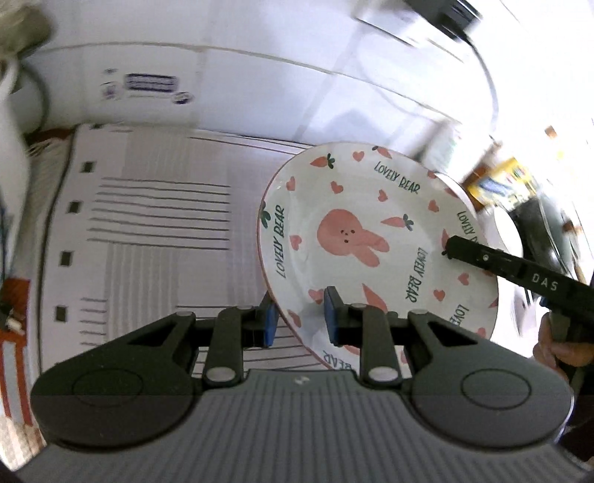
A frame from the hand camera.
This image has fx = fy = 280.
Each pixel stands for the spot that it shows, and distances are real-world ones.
Length of the straight line joining pixel [459, 211] and pixel [130, 321]? No need to be exact. 31 cm
In terms of depth, which comes first from the camera: pixel [497, 80] or pixel [516, 250]? pixel [497, 80]
Depth of pixel [459, 211] from the viewer? No need to be exact. 21 cm
